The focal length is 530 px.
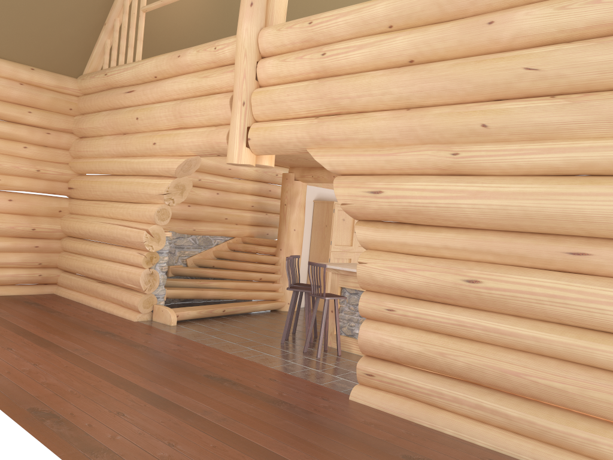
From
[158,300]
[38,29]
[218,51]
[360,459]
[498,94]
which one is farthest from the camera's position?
[38,29]

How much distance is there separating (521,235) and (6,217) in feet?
30.2

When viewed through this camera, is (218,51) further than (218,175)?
No

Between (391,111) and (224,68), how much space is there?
308cm

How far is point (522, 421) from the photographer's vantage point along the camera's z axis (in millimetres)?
4622

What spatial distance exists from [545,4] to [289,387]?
4.63 metres

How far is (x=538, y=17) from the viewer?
4.80m

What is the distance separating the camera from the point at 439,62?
5.46m

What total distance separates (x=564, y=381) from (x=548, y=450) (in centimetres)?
62

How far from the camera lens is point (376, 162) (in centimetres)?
584

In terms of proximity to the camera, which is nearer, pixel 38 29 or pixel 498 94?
pixel 498 94

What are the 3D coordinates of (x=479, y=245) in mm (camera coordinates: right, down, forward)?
(1653, 146, 5063)

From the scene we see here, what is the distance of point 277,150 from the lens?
6.96 m

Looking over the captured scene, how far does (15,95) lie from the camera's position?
9.89m

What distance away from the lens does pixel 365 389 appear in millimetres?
5738

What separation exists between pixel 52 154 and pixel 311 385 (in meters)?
7.53

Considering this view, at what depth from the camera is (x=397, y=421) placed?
5.20m

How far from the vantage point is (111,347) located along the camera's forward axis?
702 cm

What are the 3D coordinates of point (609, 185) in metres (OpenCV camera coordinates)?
(2.44, -0.36, 4.28)

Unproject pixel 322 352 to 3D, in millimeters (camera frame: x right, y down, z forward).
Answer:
(242, 1797, 7792)

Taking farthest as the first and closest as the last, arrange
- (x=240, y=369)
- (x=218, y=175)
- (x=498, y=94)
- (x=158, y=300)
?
(x=218, y=175), (x=158, y=300), (x=240, y=369), (x=498, y=94)

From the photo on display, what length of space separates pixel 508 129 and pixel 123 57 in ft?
25.5

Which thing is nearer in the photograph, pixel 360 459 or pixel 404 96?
pixel 360 459
